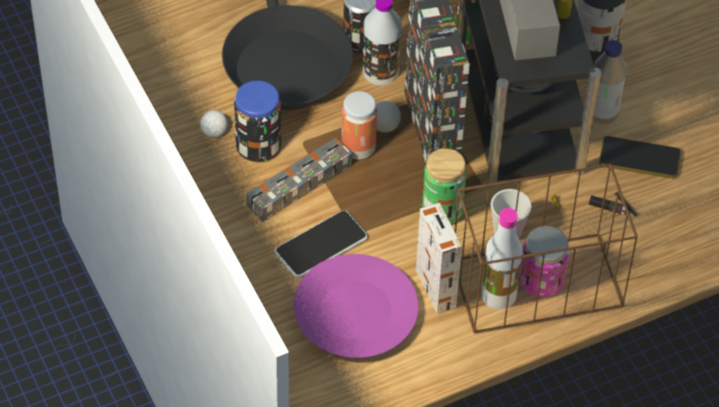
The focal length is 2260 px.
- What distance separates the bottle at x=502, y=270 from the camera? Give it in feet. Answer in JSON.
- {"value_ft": 12.4}
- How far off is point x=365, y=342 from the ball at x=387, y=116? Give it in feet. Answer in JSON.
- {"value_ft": 1.5}
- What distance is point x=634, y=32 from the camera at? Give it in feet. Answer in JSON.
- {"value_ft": 13.9}
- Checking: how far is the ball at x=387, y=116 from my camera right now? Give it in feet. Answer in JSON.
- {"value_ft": 13.3}
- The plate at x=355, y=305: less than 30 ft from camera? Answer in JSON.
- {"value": true}
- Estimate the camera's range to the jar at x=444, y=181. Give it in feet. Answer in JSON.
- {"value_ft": 12.7}
